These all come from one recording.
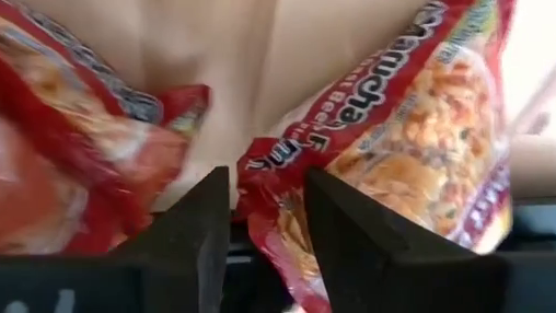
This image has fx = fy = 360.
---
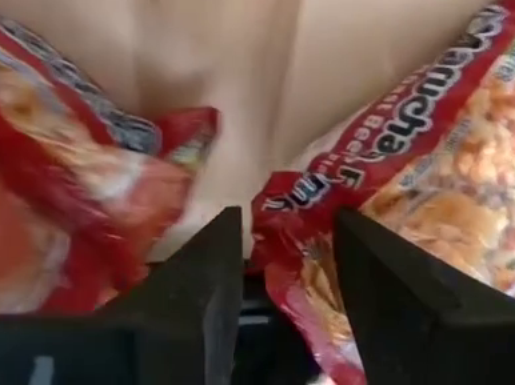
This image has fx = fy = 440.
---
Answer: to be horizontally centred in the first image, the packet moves left.
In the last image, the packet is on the right.
